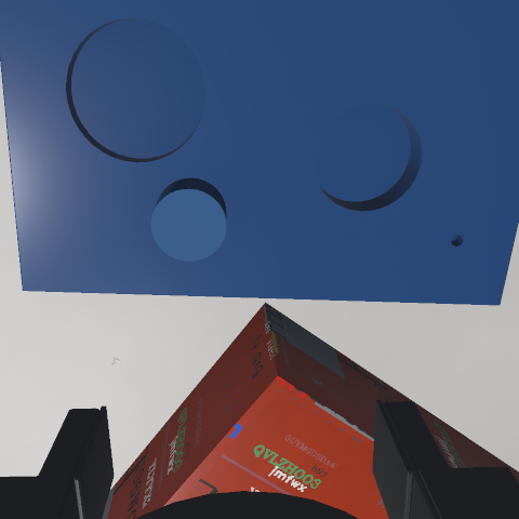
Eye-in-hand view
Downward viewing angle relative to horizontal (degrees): 69
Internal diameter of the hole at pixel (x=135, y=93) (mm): 47
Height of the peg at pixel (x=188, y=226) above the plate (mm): 16
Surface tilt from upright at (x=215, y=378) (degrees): 0
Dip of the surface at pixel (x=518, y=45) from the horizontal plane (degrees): 0
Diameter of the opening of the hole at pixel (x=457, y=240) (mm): 5
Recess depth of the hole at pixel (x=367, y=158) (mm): 13
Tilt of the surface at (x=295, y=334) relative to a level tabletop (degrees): 90
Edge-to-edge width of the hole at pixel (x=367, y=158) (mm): 38
